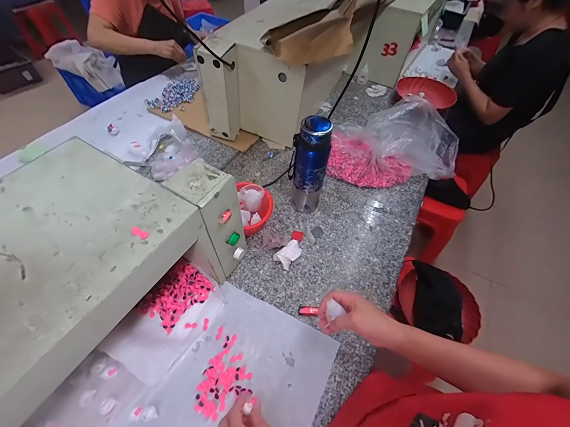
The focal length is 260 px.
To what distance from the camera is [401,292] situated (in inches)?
34.06

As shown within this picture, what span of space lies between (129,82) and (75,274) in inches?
54.86

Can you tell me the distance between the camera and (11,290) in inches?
11.88

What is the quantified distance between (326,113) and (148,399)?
1050 millimetres

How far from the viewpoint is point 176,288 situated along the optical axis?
572mm

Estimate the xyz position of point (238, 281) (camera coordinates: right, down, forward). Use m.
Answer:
(-0.111, 0.164, 0.620)

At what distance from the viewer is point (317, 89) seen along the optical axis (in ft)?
4.18

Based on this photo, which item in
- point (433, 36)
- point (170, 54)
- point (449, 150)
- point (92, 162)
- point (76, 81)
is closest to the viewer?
point (92, 162)

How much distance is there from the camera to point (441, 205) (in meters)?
1.10

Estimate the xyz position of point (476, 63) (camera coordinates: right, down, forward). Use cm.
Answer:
(89.0, -70.0, 120.1)

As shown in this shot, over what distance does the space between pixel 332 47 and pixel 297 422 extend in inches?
30.46

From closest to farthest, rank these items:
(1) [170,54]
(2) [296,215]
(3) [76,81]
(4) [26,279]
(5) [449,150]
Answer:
(4) [26,279], (2) [296,215], (5) [449,150], (1) [170,54], (3) [76,81]

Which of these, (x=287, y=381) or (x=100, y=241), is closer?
(x=100, y=241)

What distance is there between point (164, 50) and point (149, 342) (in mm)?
1168

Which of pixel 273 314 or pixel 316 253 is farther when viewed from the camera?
pixel 316 253

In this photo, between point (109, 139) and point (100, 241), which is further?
point (109, 139)

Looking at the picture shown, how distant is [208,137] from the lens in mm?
924

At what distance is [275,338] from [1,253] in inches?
18.07

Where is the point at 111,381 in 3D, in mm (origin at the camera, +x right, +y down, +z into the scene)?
(-317, 307, 472)

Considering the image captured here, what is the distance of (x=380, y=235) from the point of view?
28.05 inches

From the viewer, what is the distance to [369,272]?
648 millimetres

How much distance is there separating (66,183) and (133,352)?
0.32m

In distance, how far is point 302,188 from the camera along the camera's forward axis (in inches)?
26.02
